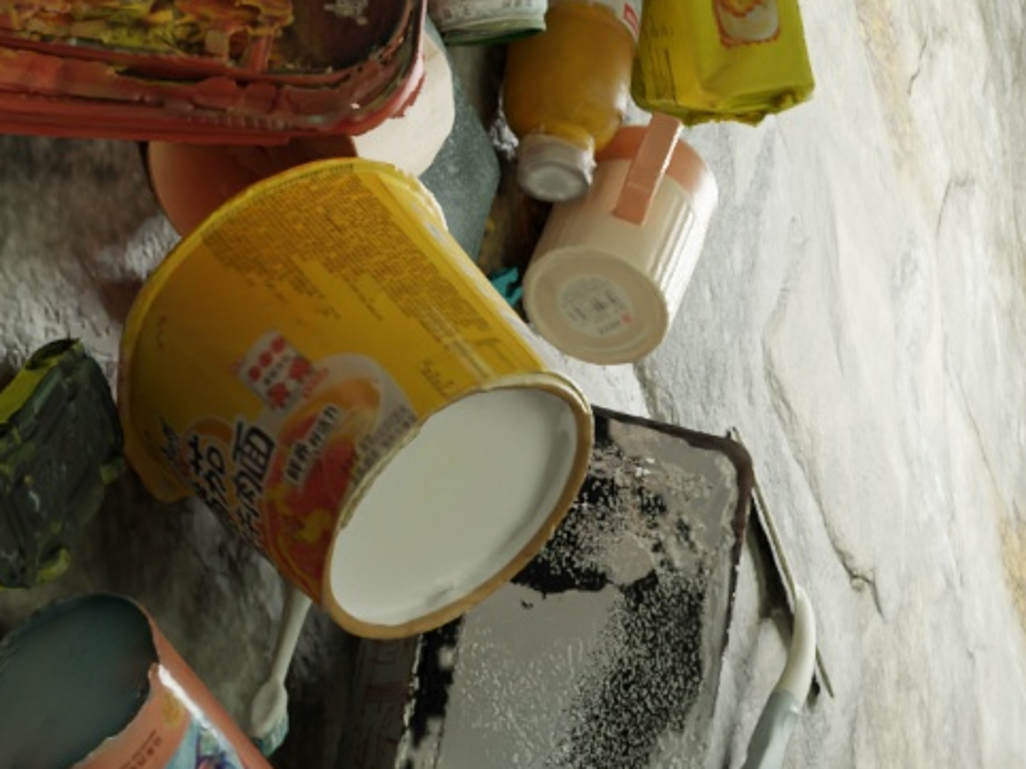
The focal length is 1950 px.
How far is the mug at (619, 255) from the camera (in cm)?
100.3
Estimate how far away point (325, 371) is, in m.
0.597
